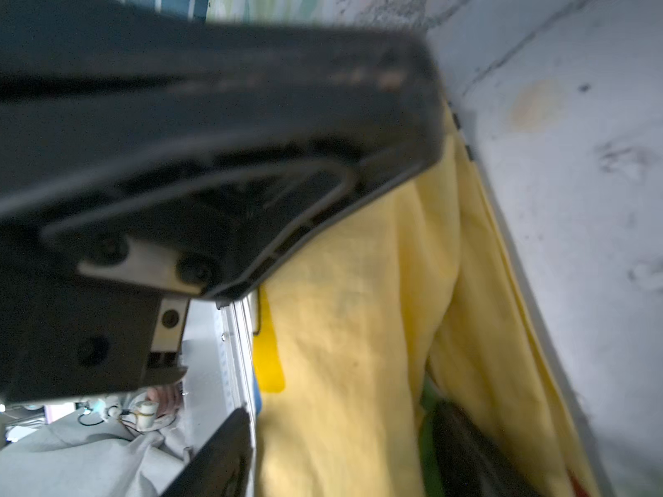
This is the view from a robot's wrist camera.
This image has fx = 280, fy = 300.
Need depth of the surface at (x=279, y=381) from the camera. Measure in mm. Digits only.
84

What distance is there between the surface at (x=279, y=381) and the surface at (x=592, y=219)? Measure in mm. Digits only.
90

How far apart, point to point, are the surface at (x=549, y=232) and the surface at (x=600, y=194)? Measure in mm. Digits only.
12

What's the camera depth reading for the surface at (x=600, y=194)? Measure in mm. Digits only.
63

